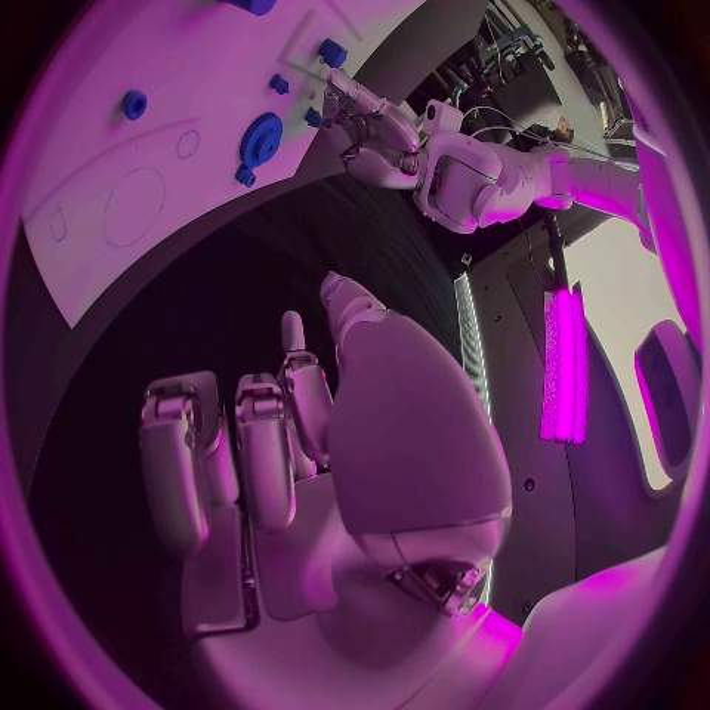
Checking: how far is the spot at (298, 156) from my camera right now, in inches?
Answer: 11.5 inches
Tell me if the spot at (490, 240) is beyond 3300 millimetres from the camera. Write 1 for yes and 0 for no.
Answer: 0
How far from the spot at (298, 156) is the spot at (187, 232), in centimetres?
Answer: 22.3 centimetres
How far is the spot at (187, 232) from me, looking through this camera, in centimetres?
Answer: 21.0 centimetres
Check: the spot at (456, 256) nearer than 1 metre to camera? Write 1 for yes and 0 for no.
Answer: 0
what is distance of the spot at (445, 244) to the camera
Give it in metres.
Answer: 2.318 metres
